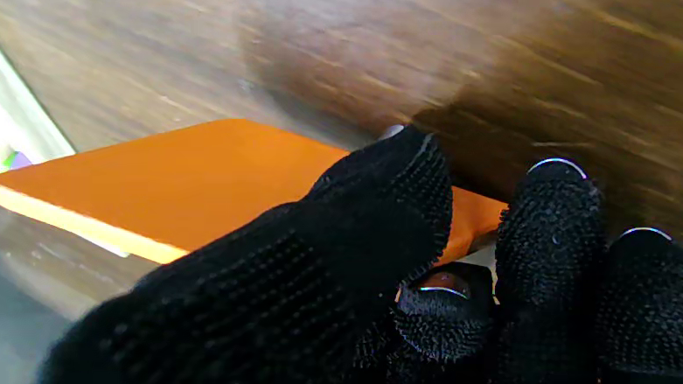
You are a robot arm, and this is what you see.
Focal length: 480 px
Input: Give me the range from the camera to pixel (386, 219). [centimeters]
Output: Depth: 7.5 centimeters.
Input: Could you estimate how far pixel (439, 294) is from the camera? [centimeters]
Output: Estimated at 10.4 centimeters.
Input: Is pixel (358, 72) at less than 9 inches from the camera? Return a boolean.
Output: True
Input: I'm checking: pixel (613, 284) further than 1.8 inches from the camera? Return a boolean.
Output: True
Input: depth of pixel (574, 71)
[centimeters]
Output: I'd estimate 7.1 centimeters.
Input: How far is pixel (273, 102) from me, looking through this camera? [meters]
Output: The camera is 0.116 meters from pixel (273, 102).
